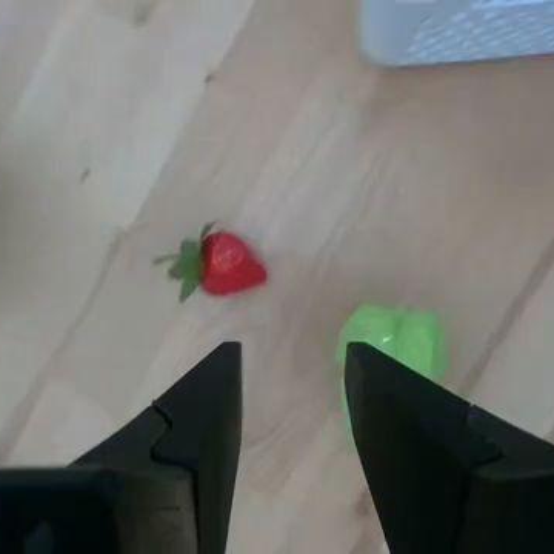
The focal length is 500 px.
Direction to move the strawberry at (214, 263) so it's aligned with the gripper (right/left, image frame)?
right
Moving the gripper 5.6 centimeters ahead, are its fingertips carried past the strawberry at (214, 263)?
no
